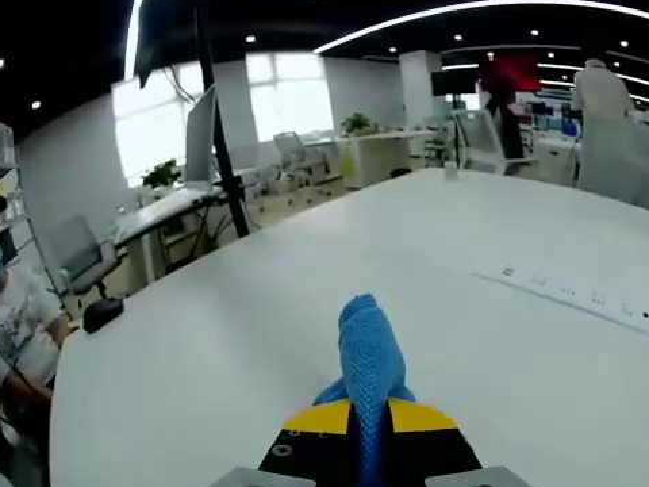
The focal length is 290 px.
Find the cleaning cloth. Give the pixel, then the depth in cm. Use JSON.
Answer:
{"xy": [372, 353], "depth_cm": 11.3}

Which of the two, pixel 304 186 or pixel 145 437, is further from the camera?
pixel 304 186

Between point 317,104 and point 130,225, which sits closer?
point 130,225

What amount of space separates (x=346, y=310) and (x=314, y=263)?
28.8 cm

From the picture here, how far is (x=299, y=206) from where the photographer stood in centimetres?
362.4

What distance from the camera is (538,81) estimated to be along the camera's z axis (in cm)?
170.9

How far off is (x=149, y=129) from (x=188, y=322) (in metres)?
4.499

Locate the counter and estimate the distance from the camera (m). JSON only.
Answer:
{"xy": [230, 349], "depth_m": 0.280}

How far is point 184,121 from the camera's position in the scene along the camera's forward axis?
152.14 inches

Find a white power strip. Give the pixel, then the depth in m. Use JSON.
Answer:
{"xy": [575, 298], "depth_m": 0.227}

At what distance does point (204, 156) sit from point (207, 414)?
570 mm

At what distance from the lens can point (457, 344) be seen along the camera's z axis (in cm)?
22.4

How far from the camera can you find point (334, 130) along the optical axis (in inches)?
213.24

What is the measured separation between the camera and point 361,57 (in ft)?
17.526

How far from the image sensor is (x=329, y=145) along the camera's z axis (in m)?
4.429

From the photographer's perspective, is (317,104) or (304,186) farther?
(317,104)

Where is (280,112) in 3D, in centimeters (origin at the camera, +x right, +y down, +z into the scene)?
(-83.4, -237.1, 476.3)

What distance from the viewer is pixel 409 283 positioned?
1.083 ft

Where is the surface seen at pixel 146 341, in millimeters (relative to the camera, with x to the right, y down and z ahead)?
(-248, 124, 320)

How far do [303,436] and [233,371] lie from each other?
0.684 feet
